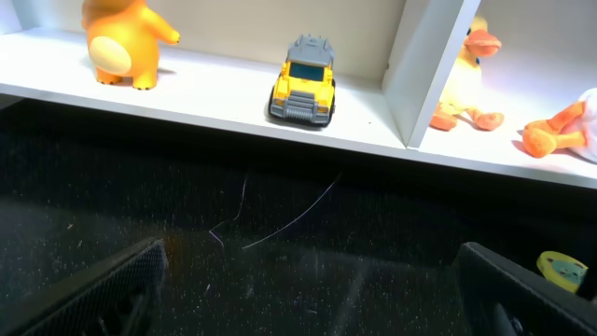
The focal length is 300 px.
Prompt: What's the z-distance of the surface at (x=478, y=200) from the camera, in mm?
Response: 399 millimeters.

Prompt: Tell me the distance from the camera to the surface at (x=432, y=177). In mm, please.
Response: 427 millimeters.

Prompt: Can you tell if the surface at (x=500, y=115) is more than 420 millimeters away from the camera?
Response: No.

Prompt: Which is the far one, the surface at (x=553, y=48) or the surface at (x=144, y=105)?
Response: The surface at (x=553, y=48).

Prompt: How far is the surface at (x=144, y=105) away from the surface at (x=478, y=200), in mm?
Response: 419 millimeters.

